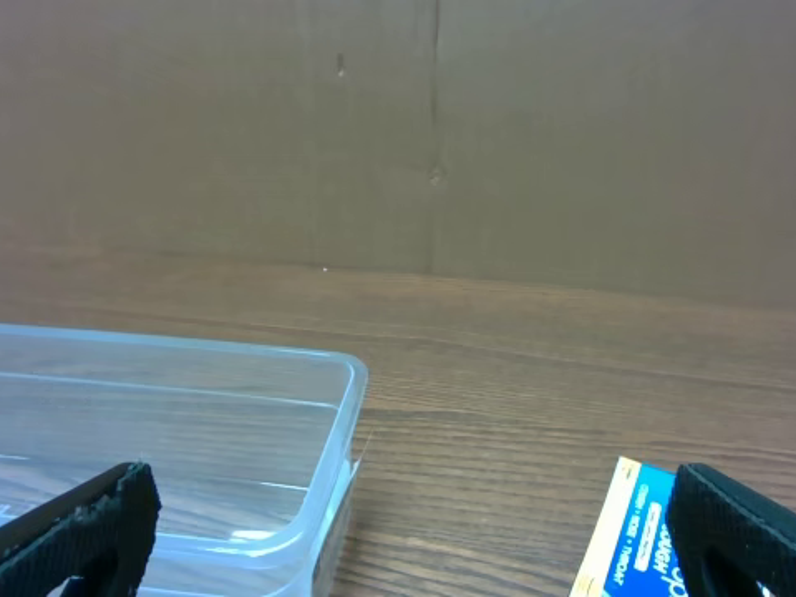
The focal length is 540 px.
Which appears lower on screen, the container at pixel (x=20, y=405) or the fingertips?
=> The fingertips
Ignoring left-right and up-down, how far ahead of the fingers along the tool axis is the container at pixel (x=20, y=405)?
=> 21.0 cm
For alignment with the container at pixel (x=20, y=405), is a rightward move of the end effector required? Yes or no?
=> No
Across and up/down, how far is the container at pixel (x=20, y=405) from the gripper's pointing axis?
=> Left by 24.9 cm, down by 13.5 cm
